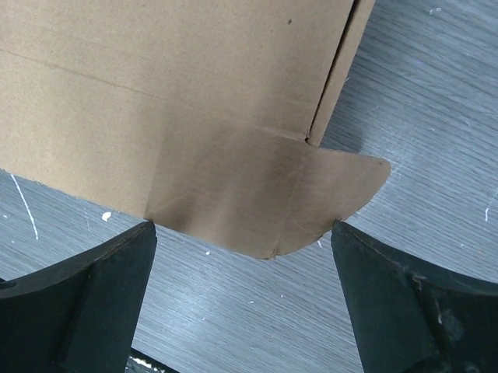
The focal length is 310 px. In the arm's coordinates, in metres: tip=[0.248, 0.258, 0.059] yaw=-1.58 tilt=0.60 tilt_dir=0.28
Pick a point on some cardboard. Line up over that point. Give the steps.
Cardboard: pixel (172, 113)
Going straight down, the gripper lands at: (240, 226)
Error right in the picture ≈ -0.023 m
Error up in the picture ≈ 0.055 m
Picture right, in the arm's axes = (cos(yaw), sin(yaw)) = (cos(-1.58), sin(-1.58)) = (-0.009, -1.000)
Picture up, in the arm's axes = (-sin(yaw), cos(yaw)) = (1.000, -0.009)
Move = error right × picture right + error up × picture up = -0.023 × (-0.009, -1.000) + 0.055 × (1.000, -0.009) = (0.055, 0.023) m
Target = tip + move = (0.248, 0.258) + (0.055, 0.023) = (0.303, 0.281) m
Length of the move = √(0.055² + 0.023²) = 0.060 m
Lined up to begin with (within 0.02 m)? 0.060 ≥ 0.02, so no
